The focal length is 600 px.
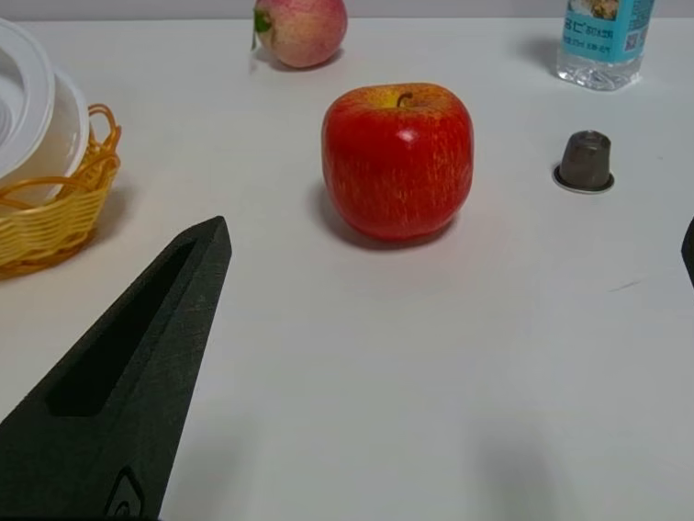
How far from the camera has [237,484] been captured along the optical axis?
213 millimetres

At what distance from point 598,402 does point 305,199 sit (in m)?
0.202

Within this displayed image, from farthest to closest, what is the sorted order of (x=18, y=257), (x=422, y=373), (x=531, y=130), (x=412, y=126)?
(x=531, y=130) > (x=18, y=257) > (x=412, y=126) > (x=422, y=373)

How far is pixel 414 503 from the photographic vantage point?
0.201 metres

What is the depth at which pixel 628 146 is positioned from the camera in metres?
0.383

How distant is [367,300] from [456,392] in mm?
67

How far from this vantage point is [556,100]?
0.445 m

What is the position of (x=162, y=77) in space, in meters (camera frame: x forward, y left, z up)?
(0.522, 0.155, 0.155)

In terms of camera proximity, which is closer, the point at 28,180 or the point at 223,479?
the point at 223,479

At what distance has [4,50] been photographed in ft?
1.045

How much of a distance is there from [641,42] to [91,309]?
1.382 ft

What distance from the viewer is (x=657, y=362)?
23.9 cm

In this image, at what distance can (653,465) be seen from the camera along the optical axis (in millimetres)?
202

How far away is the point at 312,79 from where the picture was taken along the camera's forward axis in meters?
0.501

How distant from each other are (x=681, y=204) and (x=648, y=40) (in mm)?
277

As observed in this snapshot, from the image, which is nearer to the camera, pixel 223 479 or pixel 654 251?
pixel 223 479

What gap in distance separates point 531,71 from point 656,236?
0.777 ft

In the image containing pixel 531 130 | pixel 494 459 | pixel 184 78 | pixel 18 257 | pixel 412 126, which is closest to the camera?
pixel 494 459

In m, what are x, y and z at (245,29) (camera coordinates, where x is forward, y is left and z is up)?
(0.602, 0.099, 0.229)

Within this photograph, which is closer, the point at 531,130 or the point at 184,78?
the point at 531,130

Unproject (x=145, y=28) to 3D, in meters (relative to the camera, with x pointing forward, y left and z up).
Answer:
(0.622, 0.202, 0.235)

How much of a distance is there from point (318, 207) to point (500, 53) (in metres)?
0.279

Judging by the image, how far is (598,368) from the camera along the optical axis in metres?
0.239
